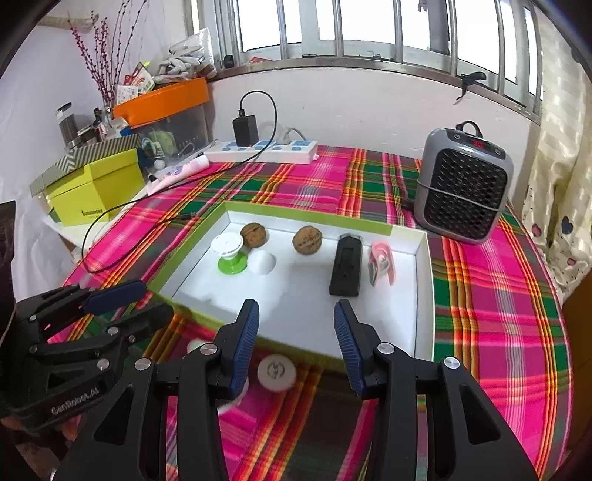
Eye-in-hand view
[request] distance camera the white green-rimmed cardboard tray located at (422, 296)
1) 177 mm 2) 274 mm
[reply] 1) 177 mm
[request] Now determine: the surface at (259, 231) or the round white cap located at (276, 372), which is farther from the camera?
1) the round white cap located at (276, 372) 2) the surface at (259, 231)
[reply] 2) the surface at (259, 231)
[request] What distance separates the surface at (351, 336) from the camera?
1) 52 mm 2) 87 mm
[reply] 2) 87 mm
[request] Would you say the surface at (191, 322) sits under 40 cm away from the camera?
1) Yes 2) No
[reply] 1) Yes
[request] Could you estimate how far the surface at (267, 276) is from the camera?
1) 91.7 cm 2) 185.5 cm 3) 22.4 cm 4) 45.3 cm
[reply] 3) 22.4 cm
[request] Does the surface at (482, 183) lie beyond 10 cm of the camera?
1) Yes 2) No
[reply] 1) Yes
